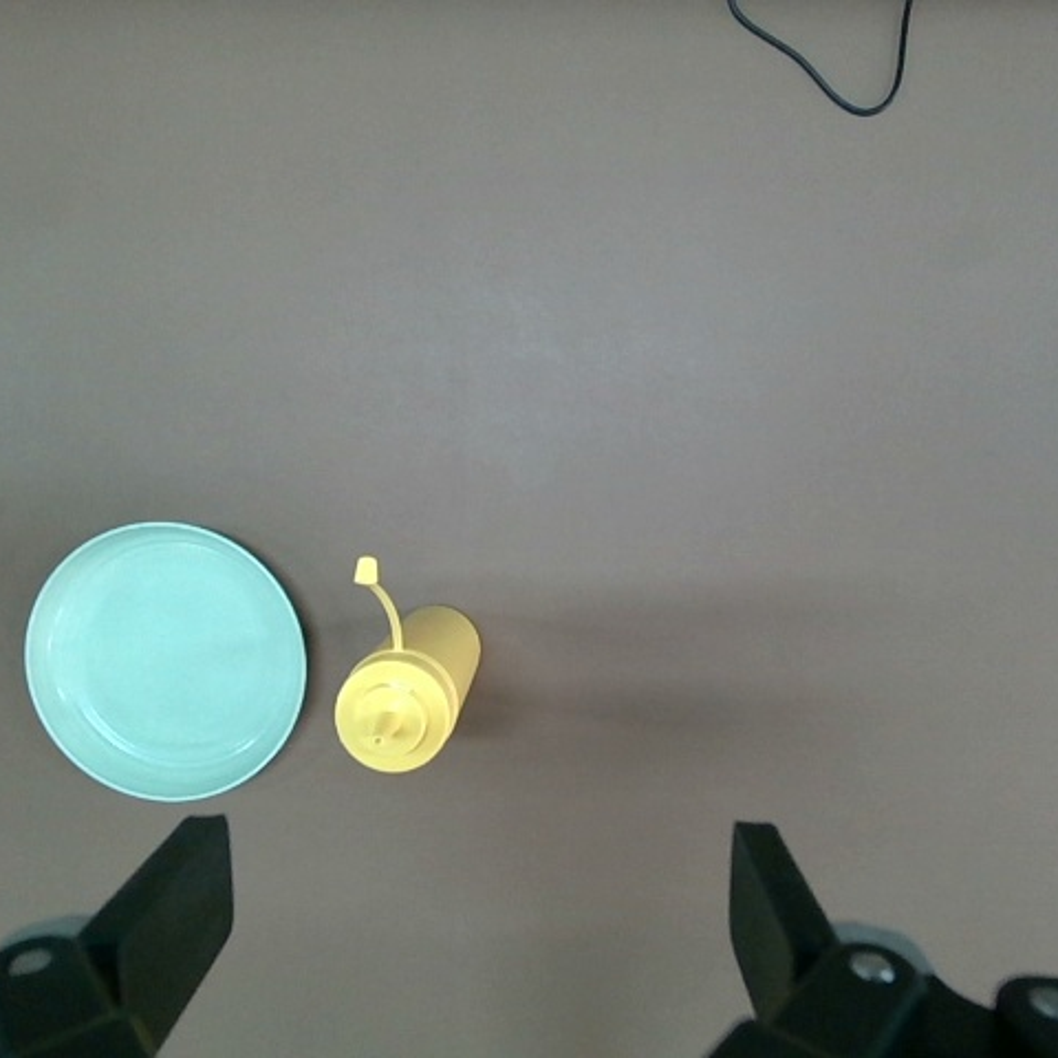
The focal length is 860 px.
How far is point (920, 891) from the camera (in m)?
0.618
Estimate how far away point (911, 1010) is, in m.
0.097
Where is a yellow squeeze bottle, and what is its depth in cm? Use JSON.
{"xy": [400, 699], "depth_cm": 44.0}
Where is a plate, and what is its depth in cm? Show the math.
Position in the image: (166, 644)
Edges: (65, 560), (266, 762)
Apparent size = sqrt((266 - 65)^2 + (762 - 560)^2) = 285 px
True size ≈ 19.7 cm
Distance = focal length * true size / apparent size = 860 * 19.7 / 285 = 59.4 cm
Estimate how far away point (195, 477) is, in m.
0.603
